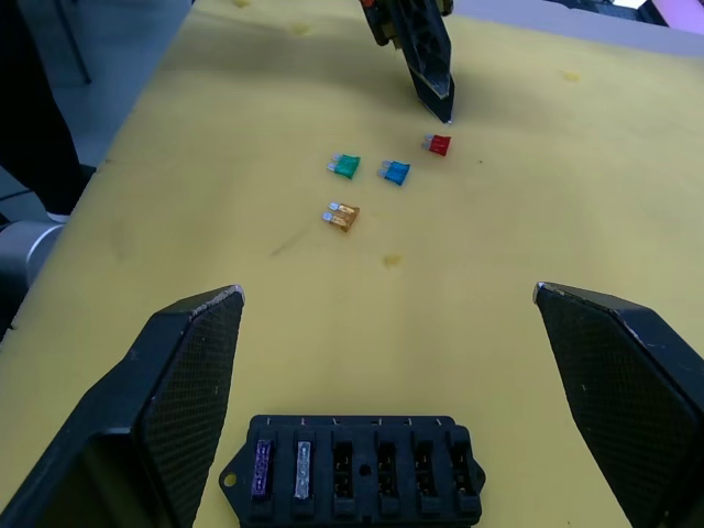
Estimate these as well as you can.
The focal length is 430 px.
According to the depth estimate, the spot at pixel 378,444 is 7 in from the camera.
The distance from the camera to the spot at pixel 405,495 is 6 in.
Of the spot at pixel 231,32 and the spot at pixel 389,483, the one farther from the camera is the spot at pixel 231,32.
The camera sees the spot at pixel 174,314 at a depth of 3 in.
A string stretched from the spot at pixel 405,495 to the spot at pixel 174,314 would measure 5 in.
